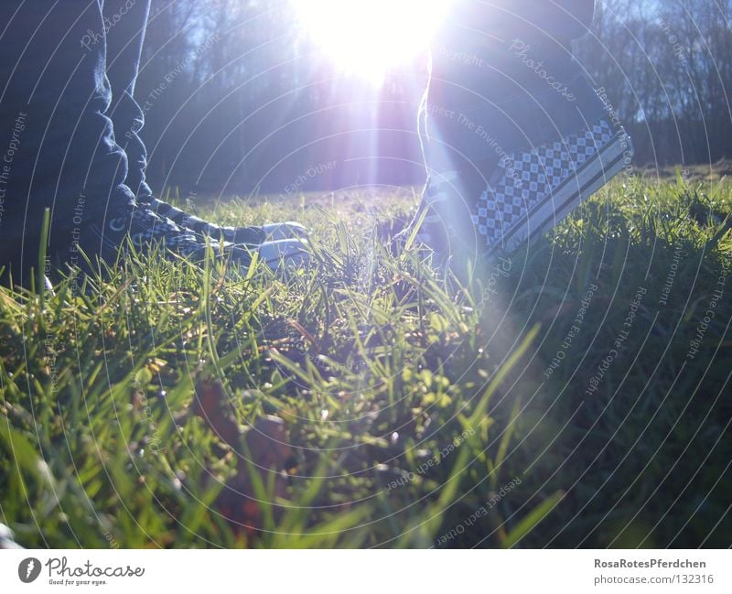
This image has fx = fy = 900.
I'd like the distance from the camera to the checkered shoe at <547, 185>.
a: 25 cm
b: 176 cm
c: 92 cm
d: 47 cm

c: 92 cm

